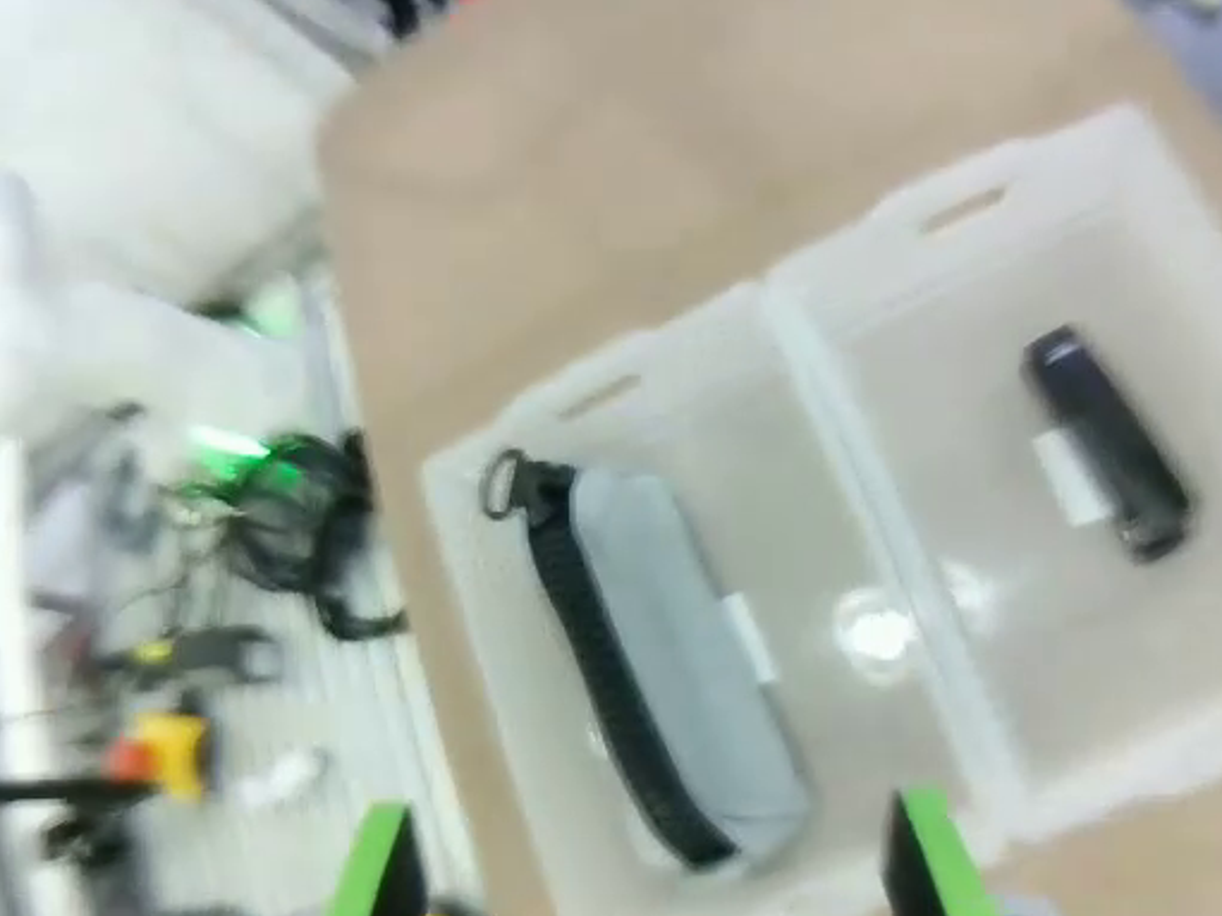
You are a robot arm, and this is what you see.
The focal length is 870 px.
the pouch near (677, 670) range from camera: 0.44 m
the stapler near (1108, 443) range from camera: 0.35 m
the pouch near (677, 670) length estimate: 0.22 m
